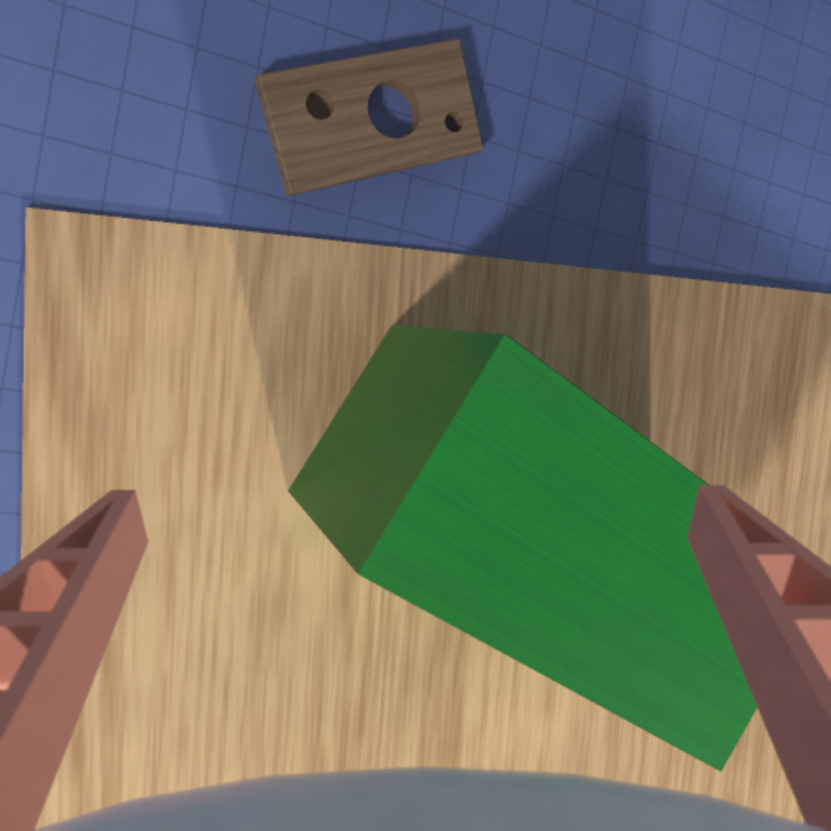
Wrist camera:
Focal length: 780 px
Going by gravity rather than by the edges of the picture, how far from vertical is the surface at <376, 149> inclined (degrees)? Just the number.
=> 90
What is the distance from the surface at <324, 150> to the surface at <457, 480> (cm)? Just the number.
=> 13.0
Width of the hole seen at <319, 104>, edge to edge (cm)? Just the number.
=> 1.0
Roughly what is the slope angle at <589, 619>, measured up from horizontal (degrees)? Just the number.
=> 0
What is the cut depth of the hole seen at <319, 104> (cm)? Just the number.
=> 0.7
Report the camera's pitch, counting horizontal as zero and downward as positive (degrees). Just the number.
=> 69
